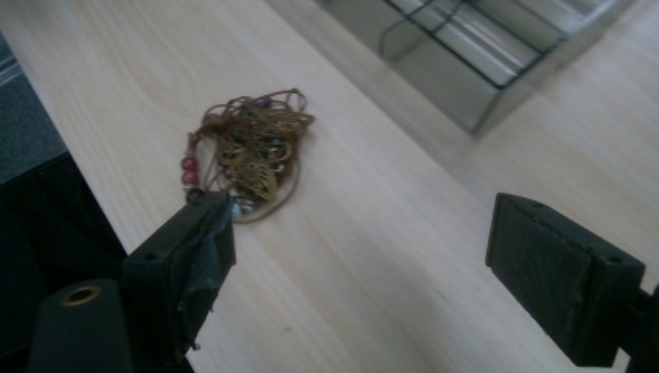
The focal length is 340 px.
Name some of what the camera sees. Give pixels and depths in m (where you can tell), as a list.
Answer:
- compartment box (481, 53): 0.177 m
- necklace (254, 153)

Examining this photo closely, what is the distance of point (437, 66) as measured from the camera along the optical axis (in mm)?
141

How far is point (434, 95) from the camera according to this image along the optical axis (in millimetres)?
164

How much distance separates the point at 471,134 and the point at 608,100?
7.2 cm

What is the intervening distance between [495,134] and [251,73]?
0.131m

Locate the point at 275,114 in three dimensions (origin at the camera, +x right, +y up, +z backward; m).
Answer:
(-0.025, 0.036, -0.165)

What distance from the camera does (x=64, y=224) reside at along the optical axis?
0.262 metres

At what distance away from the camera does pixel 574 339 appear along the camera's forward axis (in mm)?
68

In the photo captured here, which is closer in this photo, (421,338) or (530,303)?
(530,303)

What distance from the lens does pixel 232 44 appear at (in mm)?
195

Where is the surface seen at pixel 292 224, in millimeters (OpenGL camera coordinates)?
(-16, -17, -154)

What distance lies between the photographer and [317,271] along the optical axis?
0.146 metres

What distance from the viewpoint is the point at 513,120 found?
16.5 cm

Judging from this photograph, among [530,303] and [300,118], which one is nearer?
[530,303]

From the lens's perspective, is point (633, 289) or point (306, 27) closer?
point (633, 289)

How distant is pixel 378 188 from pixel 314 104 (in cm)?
5.6

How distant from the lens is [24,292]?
22.8 cm

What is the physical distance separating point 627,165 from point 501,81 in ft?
0.223
